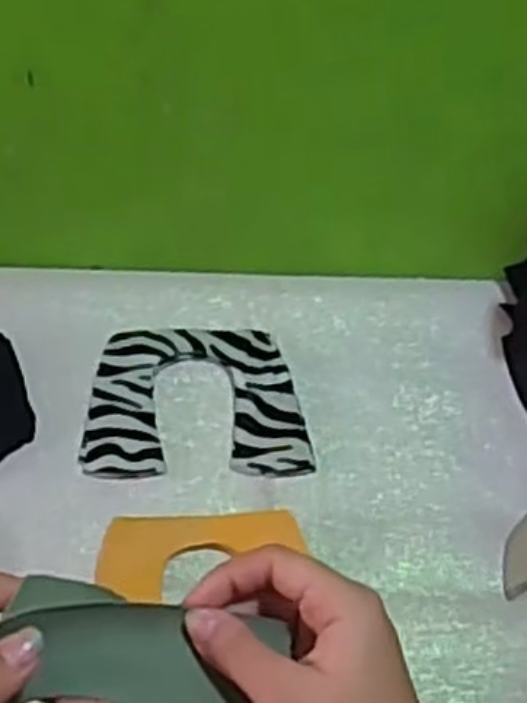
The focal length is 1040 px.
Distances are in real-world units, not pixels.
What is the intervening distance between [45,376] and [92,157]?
0.515 ft

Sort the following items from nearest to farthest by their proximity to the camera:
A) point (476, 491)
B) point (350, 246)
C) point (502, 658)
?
point (502, 658)
point (476, 491)
point (350, 246)

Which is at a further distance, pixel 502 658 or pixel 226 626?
pixel 502 658

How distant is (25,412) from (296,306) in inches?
8.88

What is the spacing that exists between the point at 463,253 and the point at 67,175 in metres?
0.310

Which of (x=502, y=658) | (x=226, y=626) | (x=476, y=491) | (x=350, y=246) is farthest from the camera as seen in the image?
(x=350, y=246)

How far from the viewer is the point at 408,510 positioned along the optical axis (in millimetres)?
711

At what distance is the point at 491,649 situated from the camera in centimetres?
65.1

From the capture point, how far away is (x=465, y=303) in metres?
0.843

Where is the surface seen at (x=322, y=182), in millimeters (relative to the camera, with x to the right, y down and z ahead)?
(42, -121, 776)

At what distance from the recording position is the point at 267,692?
1.209 feet

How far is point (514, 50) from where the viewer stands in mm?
699

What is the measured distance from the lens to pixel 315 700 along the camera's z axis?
36.6 cm

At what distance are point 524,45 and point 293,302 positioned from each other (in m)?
0.243

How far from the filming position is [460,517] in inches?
28.10

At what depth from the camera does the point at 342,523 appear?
69.6 centimetres

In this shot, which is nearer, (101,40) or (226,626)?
(226,626)

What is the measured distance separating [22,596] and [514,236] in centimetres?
55.0

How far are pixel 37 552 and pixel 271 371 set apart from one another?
21.7 centimetres

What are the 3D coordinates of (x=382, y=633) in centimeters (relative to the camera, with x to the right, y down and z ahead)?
(4.4, 10.4, 37.6)

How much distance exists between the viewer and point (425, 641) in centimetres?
65.1

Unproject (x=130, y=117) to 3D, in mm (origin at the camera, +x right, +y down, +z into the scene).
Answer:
(-90, -156, 720)

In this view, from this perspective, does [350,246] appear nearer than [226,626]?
No
